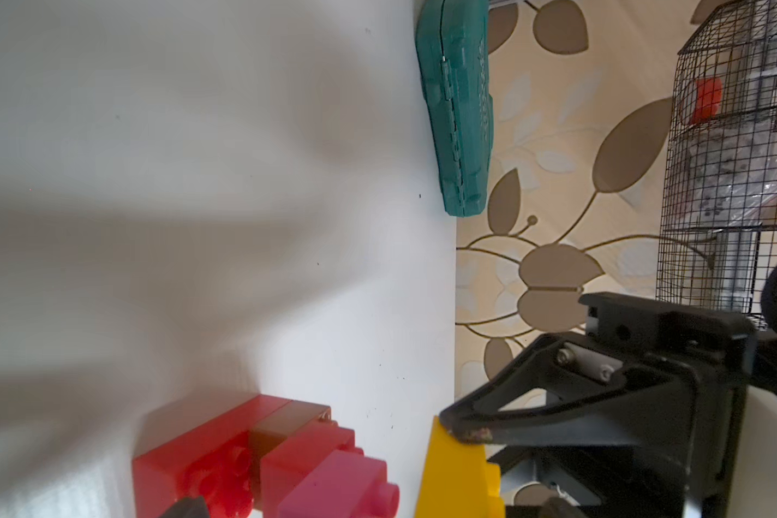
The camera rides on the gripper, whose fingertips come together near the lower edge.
<question>For the pink brick at pixel <340, 508>, what's the left/right correction for the gripper in centimeters? No need to be exact.</question>
<answer>1 centimeter left.</answer>
